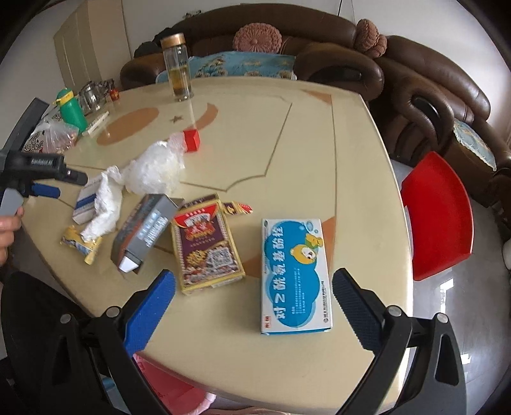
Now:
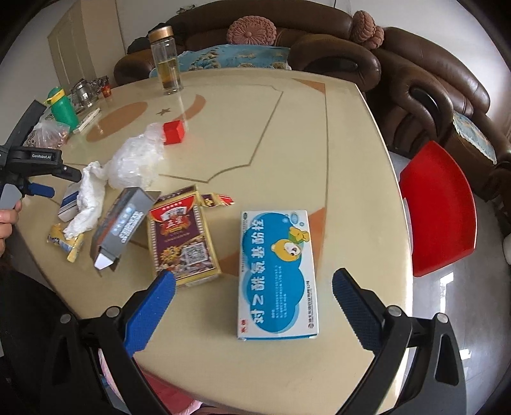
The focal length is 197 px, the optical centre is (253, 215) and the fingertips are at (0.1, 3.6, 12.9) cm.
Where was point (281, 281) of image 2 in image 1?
[300, 281]
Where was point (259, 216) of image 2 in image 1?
[278, 223]
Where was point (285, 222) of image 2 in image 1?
[301, 230]
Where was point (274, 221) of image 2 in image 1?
[292, 228]
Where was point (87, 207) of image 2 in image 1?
[105, 211]
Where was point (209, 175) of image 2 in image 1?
[228, 184]
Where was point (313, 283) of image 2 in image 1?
[327, 283]
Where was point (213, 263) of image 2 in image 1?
[238, 266]
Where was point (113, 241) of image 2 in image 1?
[138, 245]
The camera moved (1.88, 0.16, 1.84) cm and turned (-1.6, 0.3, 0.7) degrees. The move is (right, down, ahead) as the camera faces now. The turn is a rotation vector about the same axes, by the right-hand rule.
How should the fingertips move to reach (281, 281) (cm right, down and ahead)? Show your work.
In image 1: (300, 281)
Lens distortion: too large to triangulate
Depth by eye ≈ 14.1 cm
Right of the camera ≈ 2.1 cm
Down from the camera ≈ 4.9 cm
From the fingertips = (right, down, depth) - fingertips = (2.1, 4.9, 14.1) - (0.1, 3.6, 12.9) = (2.0, 1.3, 1.2) cm
If I closed now, would that point be between the fingertips? maybe
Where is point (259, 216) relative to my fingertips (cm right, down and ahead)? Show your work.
In image 1: (278, 223)
Lens distortion: small
With the camera's turn undone = (278, 223) rotated by (1.6, -0.3, -0.7) degrees = (277, 217)
Disparity in x = 277 - 259 = 18 px
Pixels from centre = 277 - 253 = 24 px
Depth = (focal length * move right - pixels from centre * move ahead) / disparity = (197 * 1.88 - 24 * 1.84) / 18 = (370.36 - 44.16) / 18 = 326.2 / 18 = 18.1 cm
Right of the camera = (x - centre x) * depth / focal length = (259 - 253) * 18.1 / 197 = 0.6 cm
Down from the camera = (y - centre y) * depth / focal length = (216 - 215) * 18.1 / 197 = 0.1 cm
From the fingertips = (right, down, depth) - fingertips = (0.6, 0.1, 18.1) - (0.1, 3.6, 12.9) = (0.5, -3.5, 5.2) cm
If I closed now, would that point be between the fingertips? no
